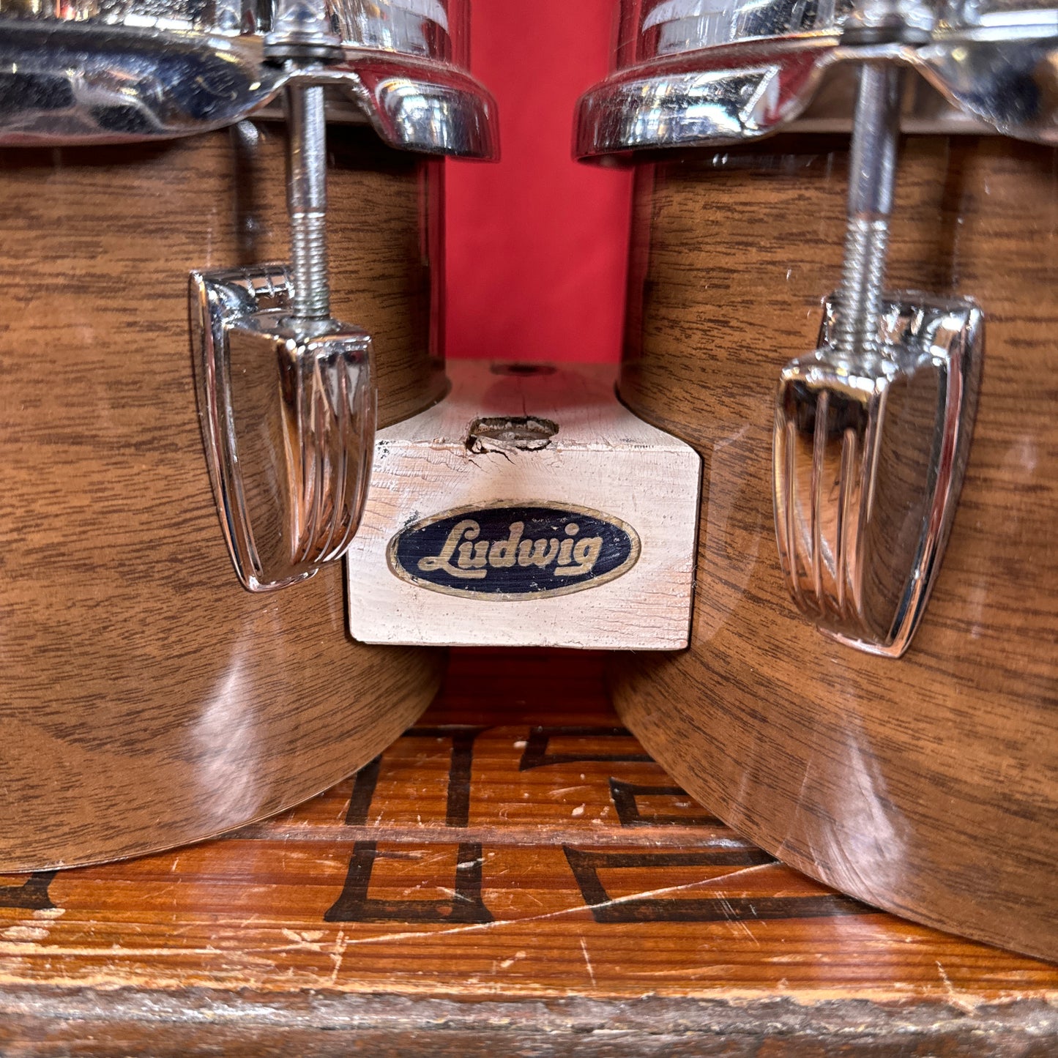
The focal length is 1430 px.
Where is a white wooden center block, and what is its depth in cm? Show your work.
Position in the image: (527, 520)
Endpoints: (359, 532), (695, 507)
Apparent size = sqrt((695 - 359)^2 + (532 - 507)^2) = 337 px
True size: about 6.1 cm
Distance from the camera = focal length * true size / apparent size = 1430 * 6.1 / 337 = 25.9 cm
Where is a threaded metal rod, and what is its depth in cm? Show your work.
Position in the image: (869, 211)
Endpoints: (856, 356), (881, 64)
Apparent size = sqrt((881 - 856)^2 + (356 - 64)^2) = 293 px
True size: about 4.0 cm
Distance from the camera = focal length * true size / apparent size = 1430 * 4.0 / 293 = 19.5 cm
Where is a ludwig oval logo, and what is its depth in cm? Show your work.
Position in the image: (513, 551)
Endpoints: (389, 556), (638, 547)
Apparent size = sqrt((638 - 389)^2 + (556 - 547)^2) = 249 px
True size: about 4.5 cm
Distance from the camera = focal length * true size / apparent size = 1430 * 4.5 / 249 = 25.8 cm
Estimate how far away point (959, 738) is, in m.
0.219
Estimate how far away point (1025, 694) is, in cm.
21.4
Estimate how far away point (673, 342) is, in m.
0.255
